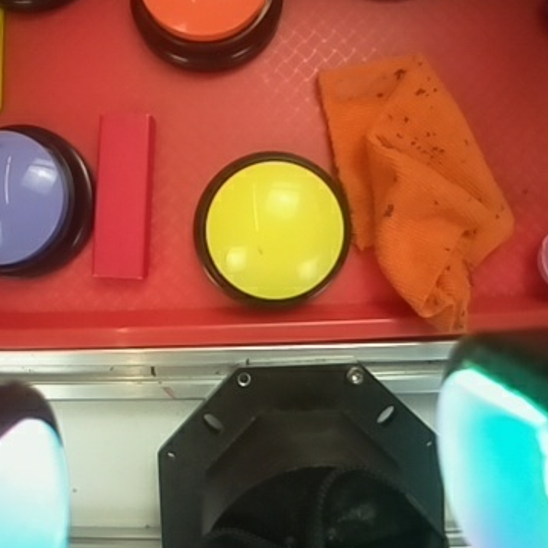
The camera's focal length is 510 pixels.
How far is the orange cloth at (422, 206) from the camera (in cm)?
27.3
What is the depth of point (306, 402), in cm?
26.1
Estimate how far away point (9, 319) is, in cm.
27.6
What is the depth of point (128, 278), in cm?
28.2
